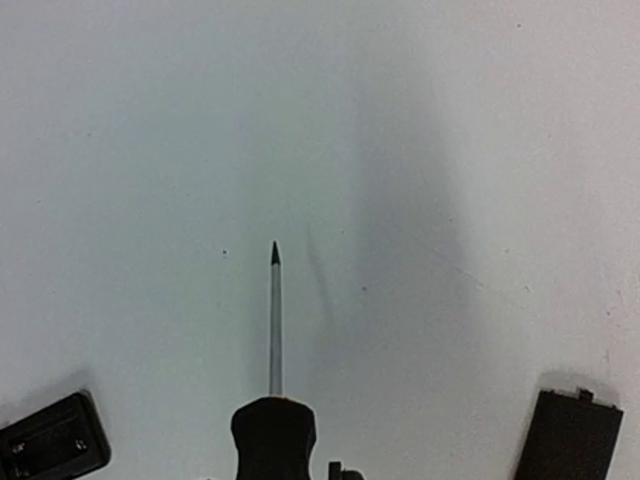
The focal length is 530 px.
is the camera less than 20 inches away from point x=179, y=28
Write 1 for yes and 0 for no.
1
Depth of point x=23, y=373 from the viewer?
9.3 inches.
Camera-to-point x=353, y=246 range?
9.2 inches.
